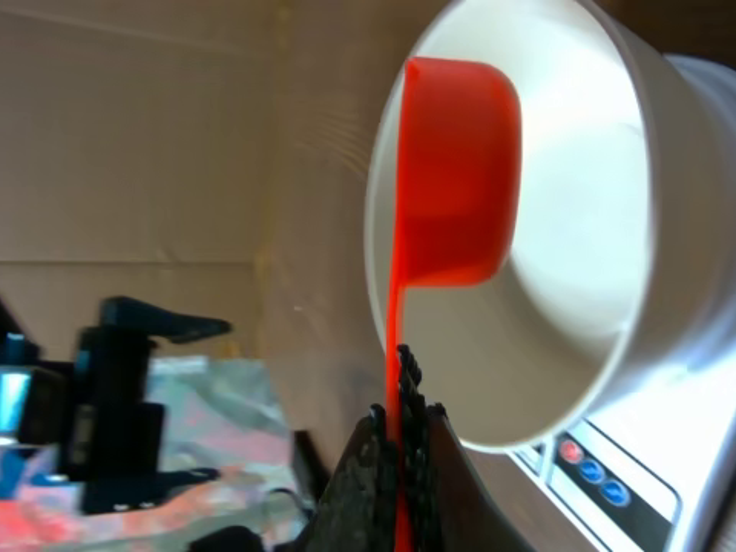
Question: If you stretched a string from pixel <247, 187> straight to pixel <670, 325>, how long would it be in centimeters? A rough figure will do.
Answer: 88

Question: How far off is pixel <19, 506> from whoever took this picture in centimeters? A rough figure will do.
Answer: 99

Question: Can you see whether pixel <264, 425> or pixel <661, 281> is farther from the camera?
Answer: pixel <264, 425>

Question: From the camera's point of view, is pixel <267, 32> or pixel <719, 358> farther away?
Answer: pixel <267, 32>

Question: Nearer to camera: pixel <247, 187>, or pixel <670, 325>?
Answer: pixel <670, 325>

